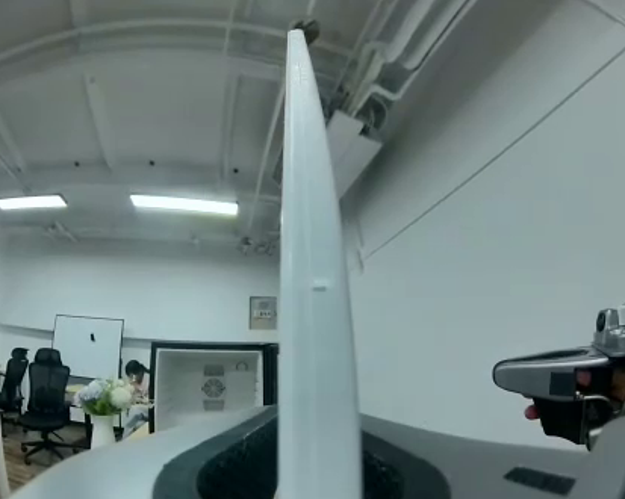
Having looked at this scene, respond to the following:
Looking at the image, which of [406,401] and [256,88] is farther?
[256,88]

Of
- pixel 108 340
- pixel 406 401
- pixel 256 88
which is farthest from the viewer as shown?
pixel 108 340

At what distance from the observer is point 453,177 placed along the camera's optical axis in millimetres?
1584

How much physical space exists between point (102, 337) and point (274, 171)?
320.1 cm

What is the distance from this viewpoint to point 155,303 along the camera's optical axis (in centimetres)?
286.9

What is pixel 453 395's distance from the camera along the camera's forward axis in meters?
1.23

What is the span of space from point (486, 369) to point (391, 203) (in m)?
1.61

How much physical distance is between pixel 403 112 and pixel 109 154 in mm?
3172

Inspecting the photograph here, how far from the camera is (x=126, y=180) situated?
2303mm

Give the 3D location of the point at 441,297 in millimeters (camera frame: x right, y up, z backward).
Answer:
(939, -315, -1538)

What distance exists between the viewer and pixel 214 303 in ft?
10.65

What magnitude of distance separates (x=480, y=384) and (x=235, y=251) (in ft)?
12.09

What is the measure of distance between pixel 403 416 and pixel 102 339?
3.81 meters

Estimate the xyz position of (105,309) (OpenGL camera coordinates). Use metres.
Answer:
(-3.031, -0.743, -2.507)

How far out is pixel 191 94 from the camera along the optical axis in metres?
1.90

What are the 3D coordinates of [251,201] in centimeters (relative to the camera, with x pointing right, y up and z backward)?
(-76.8, 63.0, -292.0)

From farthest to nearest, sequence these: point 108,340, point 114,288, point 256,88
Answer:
point 114,288 → point 108,340 → point 256,88

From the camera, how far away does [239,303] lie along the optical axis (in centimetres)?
341.9

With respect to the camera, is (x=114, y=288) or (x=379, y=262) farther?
(x=114, y=288)

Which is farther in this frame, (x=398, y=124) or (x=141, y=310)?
(x=141, y=310)

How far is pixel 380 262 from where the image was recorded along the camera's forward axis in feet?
7.22

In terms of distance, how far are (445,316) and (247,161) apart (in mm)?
2631

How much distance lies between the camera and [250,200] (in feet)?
9.58
